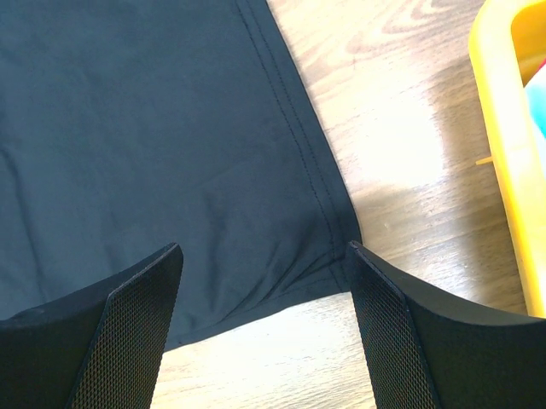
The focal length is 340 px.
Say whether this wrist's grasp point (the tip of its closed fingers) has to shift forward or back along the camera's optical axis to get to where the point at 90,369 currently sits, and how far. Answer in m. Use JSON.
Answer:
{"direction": "back", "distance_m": 0.072}

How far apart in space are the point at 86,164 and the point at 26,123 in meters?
0.077

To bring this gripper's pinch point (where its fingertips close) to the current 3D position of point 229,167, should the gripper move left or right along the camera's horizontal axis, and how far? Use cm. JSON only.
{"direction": "left", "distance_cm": 2.5}

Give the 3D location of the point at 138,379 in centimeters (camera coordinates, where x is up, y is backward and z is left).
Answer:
(-5.4, -10.3, 4.3)

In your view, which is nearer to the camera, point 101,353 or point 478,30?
point 101,353

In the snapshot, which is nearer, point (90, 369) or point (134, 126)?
point (90, 369)

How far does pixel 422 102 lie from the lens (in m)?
0.188

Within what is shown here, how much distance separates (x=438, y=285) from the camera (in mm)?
190

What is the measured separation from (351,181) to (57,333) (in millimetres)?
169

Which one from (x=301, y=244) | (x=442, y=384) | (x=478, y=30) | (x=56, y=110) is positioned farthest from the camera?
(x=56, y=110)

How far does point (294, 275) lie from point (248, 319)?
0.154 feet

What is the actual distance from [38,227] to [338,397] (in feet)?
0.911

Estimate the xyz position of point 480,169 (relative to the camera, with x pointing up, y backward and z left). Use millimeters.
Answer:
(20, -181, -112)

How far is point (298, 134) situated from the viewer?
21.2 centimetres

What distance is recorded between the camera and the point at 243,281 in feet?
0.745

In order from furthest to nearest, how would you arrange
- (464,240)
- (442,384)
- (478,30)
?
1. (464,240)
2. (478,30)
3. (442,384)

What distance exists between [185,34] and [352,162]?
0.488ft

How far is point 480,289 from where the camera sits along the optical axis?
183mm

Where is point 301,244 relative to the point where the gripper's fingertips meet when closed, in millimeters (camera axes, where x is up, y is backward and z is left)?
(-4, -64, -23)

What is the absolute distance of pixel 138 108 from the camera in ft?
0.818

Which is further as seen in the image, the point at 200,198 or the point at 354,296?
the point at 200,198

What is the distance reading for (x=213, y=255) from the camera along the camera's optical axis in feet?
0.767

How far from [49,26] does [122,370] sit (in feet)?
0.995

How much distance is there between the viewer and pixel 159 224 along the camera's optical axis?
248 millimetres

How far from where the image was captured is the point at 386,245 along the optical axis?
0.650 ft

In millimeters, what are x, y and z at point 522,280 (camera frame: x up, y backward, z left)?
(-33, -146, -109)

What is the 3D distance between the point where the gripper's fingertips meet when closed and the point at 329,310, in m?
0.087
